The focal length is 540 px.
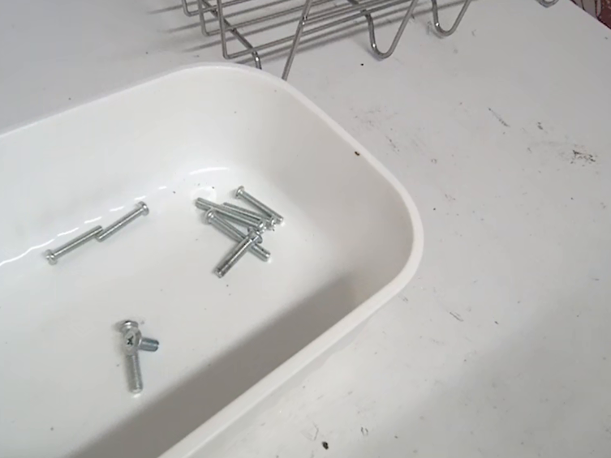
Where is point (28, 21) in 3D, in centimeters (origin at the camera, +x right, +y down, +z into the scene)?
(-20.5, -14.2, 41.0)

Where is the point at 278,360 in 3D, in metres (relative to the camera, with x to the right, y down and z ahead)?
(-0.014, 0.063, 0.271)

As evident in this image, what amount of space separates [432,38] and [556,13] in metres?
0.164

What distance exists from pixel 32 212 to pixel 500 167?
0.311 meters

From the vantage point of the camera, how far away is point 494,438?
0.268 meters

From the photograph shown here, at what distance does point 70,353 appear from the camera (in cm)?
25.1

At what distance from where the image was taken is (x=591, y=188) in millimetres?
412

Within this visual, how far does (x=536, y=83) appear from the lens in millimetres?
487

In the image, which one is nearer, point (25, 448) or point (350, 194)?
point (25, 448)

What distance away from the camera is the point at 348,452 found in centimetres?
24.9

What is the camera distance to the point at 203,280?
0.291 m

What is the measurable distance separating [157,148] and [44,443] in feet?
0.520

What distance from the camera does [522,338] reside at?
31.2 cm

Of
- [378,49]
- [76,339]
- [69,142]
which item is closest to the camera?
[76,339]

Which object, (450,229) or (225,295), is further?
(450,229)

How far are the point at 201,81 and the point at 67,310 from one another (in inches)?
5.36

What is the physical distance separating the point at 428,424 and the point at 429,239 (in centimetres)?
11.7

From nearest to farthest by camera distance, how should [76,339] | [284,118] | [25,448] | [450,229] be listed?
[25,448]
[76,339]
[284,118]
[450,229]

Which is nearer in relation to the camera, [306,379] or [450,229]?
[306,379]

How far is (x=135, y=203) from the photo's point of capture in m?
0.312

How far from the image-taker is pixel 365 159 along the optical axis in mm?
277

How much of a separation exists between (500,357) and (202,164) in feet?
0.658

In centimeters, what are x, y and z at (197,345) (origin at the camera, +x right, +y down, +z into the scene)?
(-5.4, 5.5, 26.6)
